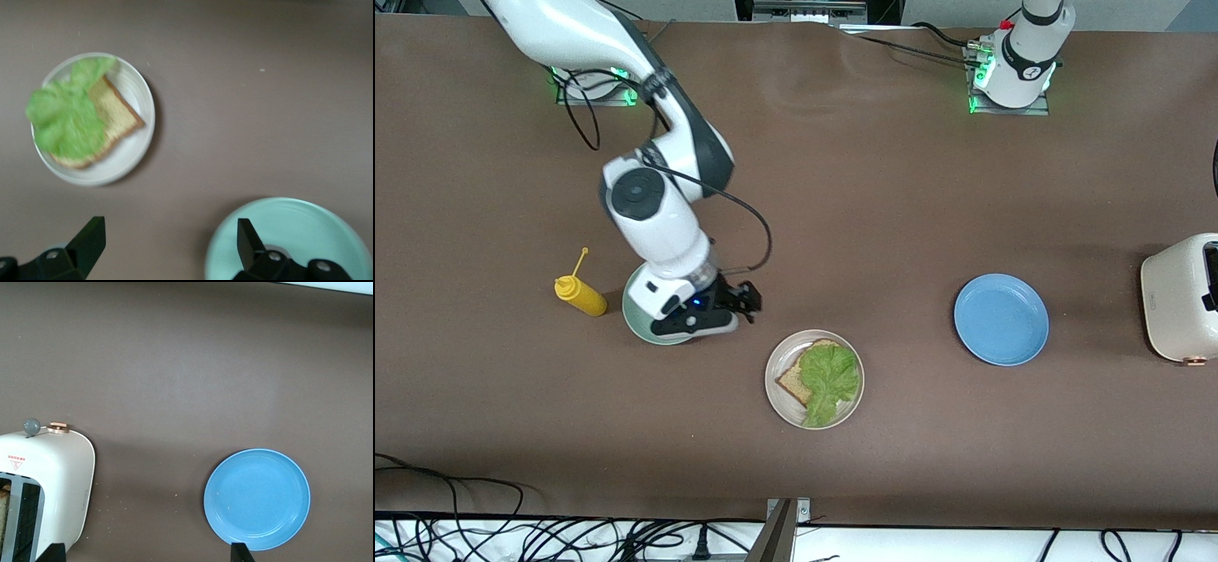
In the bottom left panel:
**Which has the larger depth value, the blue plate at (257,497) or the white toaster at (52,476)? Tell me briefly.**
The blue plate, I'd say.

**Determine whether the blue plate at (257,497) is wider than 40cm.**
No

